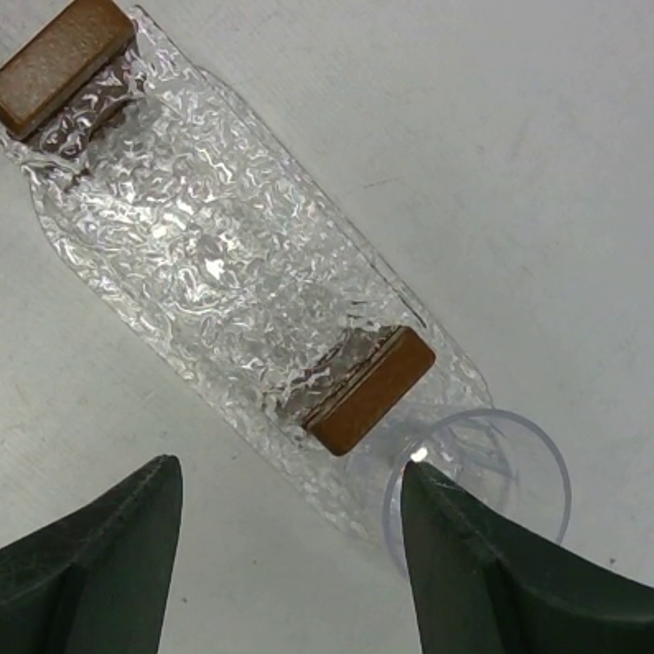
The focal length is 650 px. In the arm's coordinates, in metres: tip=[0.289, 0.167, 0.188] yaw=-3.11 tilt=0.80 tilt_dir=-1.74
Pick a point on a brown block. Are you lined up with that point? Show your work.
Brown block: pixel (46, 73)
Going straight down, the gripper lands at: (221, 397)
Offset right in the picture ≈ -0.067 m
Offset up in the picture ≈ 0.123 m
Picture right, in the arm's axes = (cos(yaw), sin(yaw)) = (cos(-3.11), sin(-3.11)) = (-1.000, -0.032)
Picture up, in the arm's axes = (-sin(yaw), cos(yaw)) = (0.032, -1.000)
Move = offset right * picture right + offset up * picture up = -0.067 * (-1.000, -0.032) + 0.123 * (0.032, -1.000) = (0.071, -0.121) m
Goal = tip + move = (0.289, 0.167) + (0.071, -0.121) = (0.360, 0.046) m
Distance to move = sqrt(0.071^2 + (-0.121)^2) = 0.140 m
Lined up (within 0.02 m)? 0.140 >= 0.02, so no
